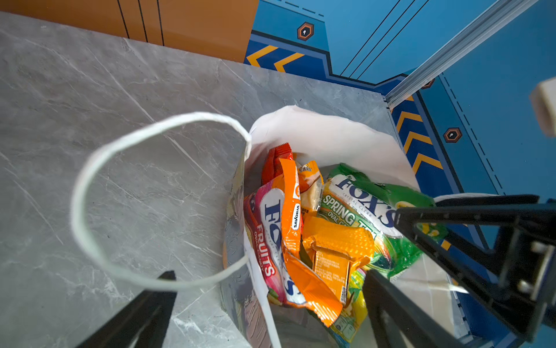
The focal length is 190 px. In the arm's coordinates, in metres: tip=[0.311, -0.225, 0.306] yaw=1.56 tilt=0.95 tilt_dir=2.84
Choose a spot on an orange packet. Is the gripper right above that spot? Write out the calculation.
Orange packet: pixel (334, 244)
Going straight down, the gripper lands at: (209, 269)
Gap right in the image ≈ 0.100 m
Gap up in the image ≈ 0.025 m
Image right, in the arm's axes = (cos(yaw), sin(yaw)) = (cos(1.56), sin(1.56)) = (0.011, 1.000)
Image up, in the arm's axes = (-sin(yaw), cos(yaw)) = (-1.000, 0.011)
Move = gap right × image right + gap up × image up = 0.100 × (0.011, 1.000) + 0.025 × (-1.000, 0.011) = (-0.024, 0.100) m
Target = tip + move = (0.311, -0.225) + (-0.024, 0.100) = (0.287, -0.125) m
Length of the move = √((-0.024)² + 0.100²) = 0.103 m
Lined up (within 0.02 m)? 0.103 ≥ 0.02, so no
